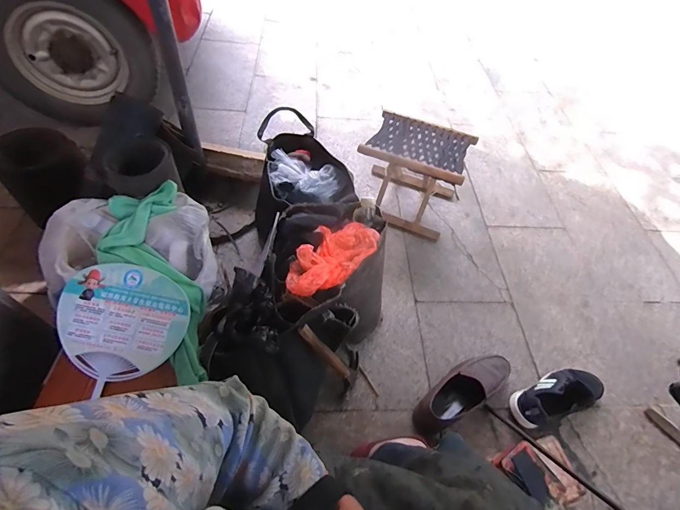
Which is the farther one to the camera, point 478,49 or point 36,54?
point 478,49

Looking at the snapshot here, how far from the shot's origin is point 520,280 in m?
1.127

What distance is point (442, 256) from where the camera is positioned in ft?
3.814

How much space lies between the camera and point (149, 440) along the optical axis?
0.220 m

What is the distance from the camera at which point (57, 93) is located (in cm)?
154.7

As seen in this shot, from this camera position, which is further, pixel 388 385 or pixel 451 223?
pixel 451 223

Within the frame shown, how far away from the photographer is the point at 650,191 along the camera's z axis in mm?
1384

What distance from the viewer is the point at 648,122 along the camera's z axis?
1747mm

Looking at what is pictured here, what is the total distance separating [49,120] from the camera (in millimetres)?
1557

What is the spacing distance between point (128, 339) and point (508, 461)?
0.780m

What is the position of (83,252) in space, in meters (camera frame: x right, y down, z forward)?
(-0.525, -0.005, 0.729)

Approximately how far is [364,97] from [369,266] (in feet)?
3.665

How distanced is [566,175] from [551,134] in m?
0.269

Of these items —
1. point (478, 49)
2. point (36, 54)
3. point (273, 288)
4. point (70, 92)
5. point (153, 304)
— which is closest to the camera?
point (153, 304)

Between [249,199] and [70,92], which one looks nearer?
[249,199]

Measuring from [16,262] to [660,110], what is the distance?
2844mm

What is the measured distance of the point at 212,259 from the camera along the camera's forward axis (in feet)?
2.478

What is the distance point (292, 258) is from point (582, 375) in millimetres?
801

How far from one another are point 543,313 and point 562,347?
0.108 metres

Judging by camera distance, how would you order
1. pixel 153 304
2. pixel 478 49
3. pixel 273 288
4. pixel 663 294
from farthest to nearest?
pixel 478 49 > pixel 663 294 > pixel 273 288 > pixel 153 304

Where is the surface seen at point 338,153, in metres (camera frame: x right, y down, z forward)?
(-0.006, -0.415, 1.462)

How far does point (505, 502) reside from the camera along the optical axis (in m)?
0.418

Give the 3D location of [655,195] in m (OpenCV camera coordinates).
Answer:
(1.213, -0.230, 1.374)
